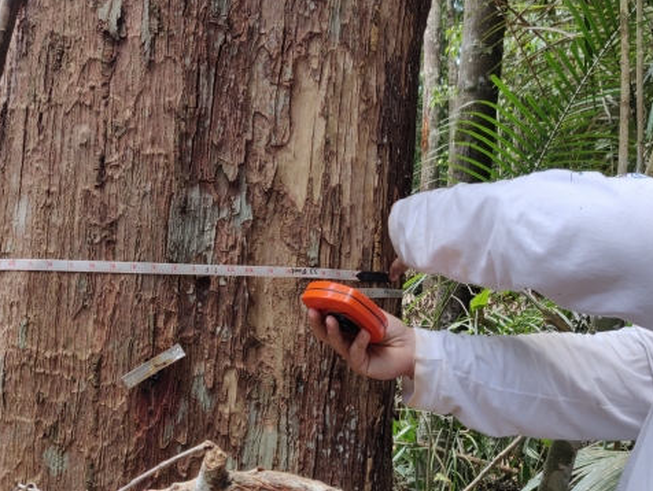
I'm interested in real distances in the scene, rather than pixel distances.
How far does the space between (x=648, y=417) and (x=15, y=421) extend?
3.16ft

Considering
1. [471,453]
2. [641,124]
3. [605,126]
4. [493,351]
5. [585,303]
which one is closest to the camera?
[585,303]

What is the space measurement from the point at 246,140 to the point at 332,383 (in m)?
0.38

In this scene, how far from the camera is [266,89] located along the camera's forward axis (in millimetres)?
1180

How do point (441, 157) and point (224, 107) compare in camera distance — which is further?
point (441, 157)

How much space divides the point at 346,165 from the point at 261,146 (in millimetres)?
133

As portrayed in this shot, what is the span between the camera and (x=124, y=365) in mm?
1099

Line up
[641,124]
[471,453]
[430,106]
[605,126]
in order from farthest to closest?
1. [430,106]
2. [471,453]
3. [605,126]
4. [641,124]

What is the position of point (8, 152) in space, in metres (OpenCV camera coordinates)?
(-0.45, -0.13, 1.18)

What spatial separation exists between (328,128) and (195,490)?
0.62 meters

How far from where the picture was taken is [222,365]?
3.70ft

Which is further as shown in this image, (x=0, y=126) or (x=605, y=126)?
(x=605, y=126)

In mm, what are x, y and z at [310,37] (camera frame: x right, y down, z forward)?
(-21, -307, 1198)

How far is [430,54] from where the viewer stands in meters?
6.58

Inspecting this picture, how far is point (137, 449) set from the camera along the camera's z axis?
1.10 meters

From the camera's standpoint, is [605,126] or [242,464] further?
[605,126]

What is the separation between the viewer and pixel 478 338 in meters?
1.33

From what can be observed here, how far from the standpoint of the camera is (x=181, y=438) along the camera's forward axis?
1.11 meters

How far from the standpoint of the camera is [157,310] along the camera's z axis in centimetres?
111

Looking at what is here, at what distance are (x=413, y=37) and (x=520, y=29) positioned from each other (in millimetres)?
2583

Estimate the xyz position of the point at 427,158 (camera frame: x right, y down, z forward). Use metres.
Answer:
(0.53, -0.45, 4.13)

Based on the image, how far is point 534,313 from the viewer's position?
3.31 meters

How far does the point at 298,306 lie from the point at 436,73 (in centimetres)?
569
